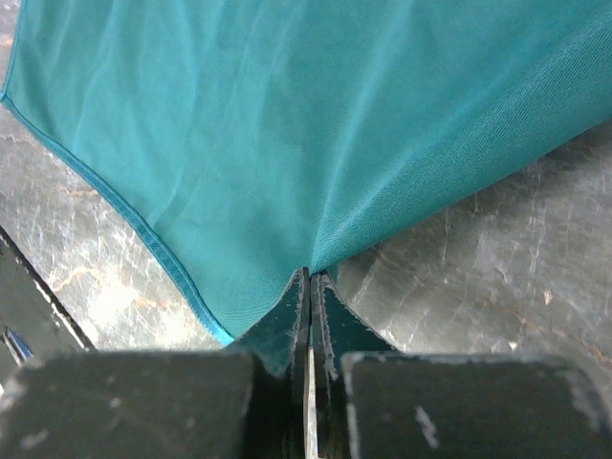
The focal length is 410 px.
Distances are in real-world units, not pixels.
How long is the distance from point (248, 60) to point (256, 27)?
1.9cm

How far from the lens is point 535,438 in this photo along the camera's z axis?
30 millimetres

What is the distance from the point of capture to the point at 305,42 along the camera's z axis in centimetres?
21.3

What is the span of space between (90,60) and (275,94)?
0.178m

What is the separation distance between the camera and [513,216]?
6.53 inches

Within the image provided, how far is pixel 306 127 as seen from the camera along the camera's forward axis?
21.2 centimetres

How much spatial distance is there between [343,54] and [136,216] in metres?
0.173

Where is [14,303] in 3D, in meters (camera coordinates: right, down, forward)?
(-0.262, 0.067, 0.375)

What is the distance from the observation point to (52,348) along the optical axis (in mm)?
347

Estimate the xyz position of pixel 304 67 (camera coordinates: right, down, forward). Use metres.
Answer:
(-0.001, -0.083, 0.213)

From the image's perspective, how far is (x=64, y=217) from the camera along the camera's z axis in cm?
33.4

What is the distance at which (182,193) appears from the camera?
0.861ft

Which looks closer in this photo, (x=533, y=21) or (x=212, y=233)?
(x=533, y=21)

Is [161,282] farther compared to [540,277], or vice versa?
[161,282]

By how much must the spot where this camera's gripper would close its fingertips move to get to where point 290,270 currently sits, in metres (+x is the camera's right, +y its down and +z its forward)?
(-0.010, 0.004, 0.071)

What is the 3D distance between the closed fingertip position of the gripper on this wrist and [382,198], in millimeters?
53

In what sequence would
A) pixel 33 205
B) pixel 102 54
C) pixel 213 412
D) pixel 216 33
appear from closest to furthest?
pixel 213 412
pixel 216 33
pixel 102 54
pixel 33 205

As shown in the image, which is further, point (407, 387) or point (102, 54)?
point (102, 54)

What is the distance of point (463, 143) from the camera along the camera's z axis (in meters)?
0.161

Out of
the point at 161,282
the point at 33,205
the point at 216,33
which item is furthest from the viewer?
the point at 33,205

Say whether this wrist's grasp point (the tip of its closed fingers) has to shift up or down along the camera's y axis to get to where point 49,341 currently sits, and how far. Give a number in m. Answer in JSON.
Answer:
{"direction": "down", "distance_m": 0.077}

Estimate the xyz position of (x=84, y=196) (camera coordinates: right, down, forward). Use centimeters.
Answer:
(-16.9, -2.5, 31.9)

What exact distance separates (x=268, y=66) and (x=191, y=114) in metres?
0.062

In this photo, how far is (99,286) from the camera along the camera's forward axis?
31.1 cm

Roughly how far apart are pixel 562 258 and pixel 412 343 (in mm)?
73

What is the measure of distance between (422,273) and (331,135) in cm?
8.0

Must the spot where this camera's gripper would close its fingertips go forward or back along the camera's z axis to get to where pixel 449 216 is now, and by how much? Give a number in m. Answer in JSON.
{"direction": "forward", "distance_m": 0.030}
